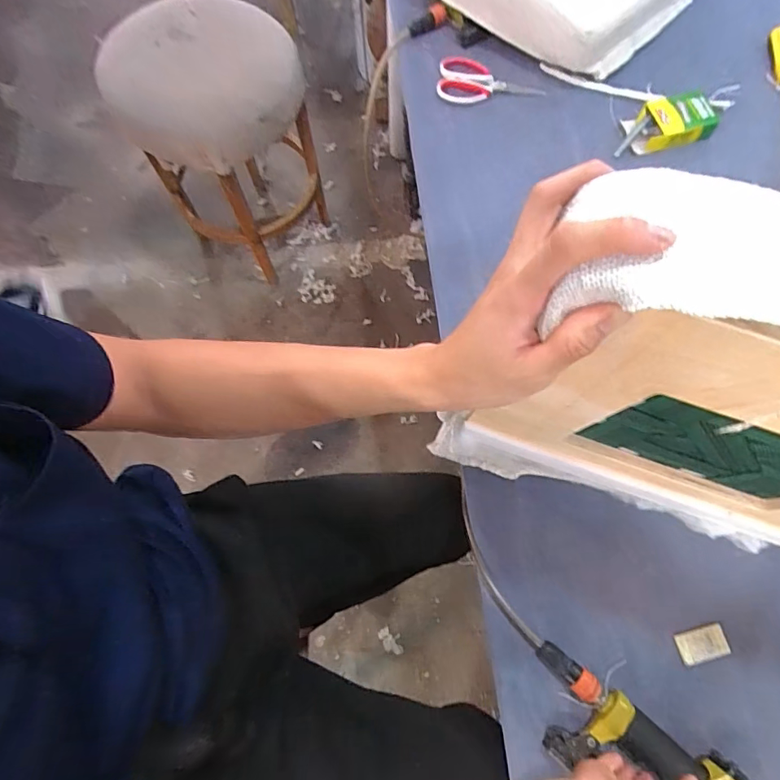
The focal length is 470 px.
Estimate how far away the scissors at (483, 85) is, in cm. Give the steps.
Opposite edges: (436, 94), (544, 94)
Physical size parallel to the image plane ≈ 19.7 cm
Size in pixels = 544 − 436 = 108 px
Depth = focal length × physical size / size in pixels = 470 × 19.7 / 108 = 85.7 cm
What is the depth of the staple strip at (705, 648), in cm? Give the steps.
Opposite edges: (678, 653), (726, 637)
Physical size parallel to the image plane ≈ 6.2 cm
Size in pixels = √((726 − 678)² + (653 − 637)²) = 51 px
Depth = focal length × physical size / size in pixels = 470 × 6.2 / 51 = 57.1 cm
